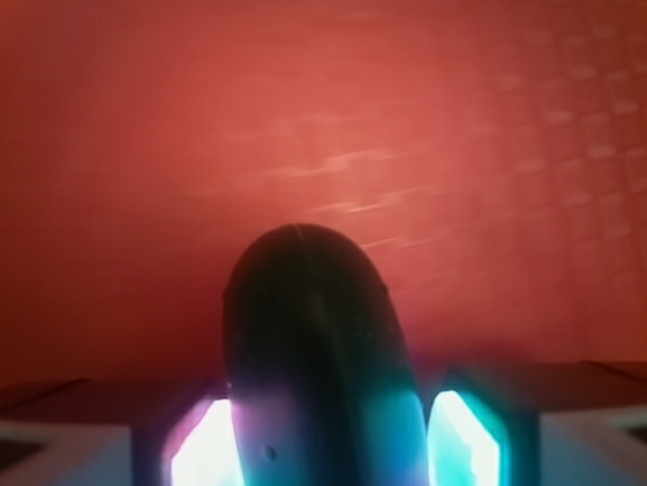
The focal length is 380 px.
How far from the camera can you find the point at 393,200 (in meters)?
0.10

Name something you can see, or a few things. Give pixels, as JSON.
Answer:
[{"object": "pickle", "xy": [315, 358]}]

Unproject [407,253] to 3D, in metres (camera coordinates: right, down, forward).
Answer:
(0.021, 0.003, 0.096)

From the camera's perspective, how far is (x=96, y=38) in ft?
0.29

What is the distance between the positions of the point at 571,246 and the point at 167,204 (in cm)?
10.5

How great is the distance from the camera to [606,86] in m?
0.10

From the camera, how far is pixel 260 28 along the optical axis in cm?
9.2

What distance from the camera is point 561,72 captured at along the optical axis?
101 millimetres

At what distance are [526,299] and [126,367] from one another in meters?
0.10

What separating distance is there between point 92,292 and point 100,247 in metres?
0.01

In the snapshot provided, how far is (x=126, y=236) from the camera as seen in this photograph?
8.8 centimetres

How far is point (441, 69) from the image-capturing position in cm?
9.7

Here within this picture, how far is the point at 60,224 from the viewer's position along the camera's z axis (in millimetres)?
87

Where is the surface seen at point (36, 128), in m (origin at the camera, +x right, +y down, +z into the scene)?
(-0.068, -0.027, 0.086)

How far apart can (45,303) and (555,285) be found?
0.425ft
